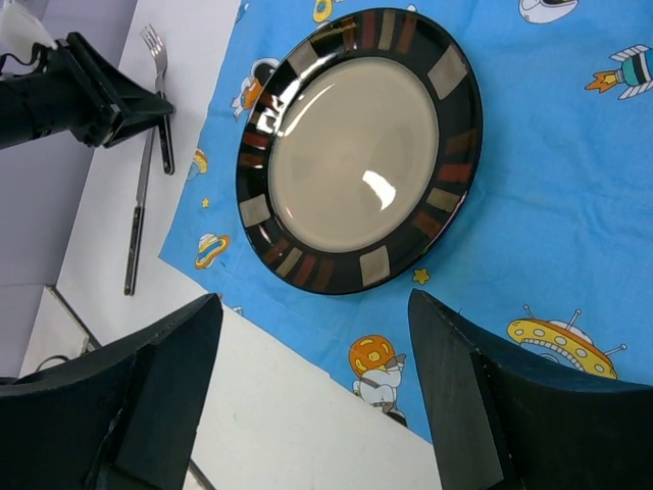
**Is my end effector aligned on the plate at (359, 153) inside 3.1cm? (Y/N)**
N

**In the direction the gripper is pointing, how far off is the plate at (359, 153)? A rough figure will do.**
18cm

